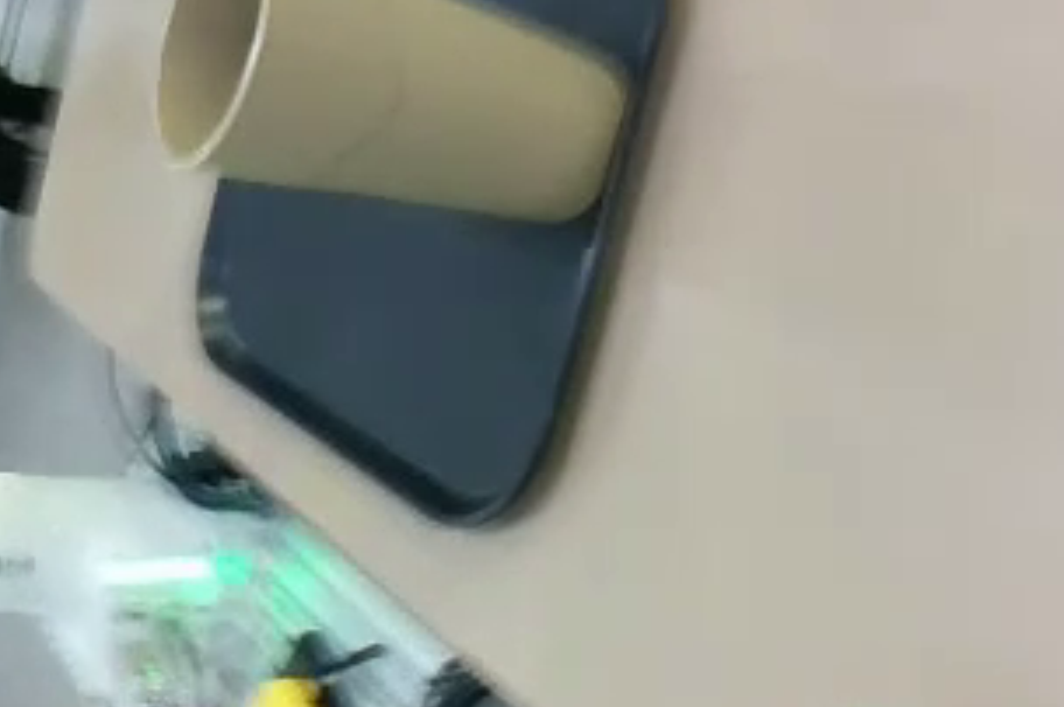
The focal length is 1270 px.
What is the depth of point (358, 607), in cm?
84.2
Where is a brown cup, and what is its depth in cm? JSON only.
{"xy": [320, 71], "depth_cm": 37.8}
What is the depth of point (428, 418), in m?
0.547
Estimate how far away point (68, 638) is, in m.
0.969
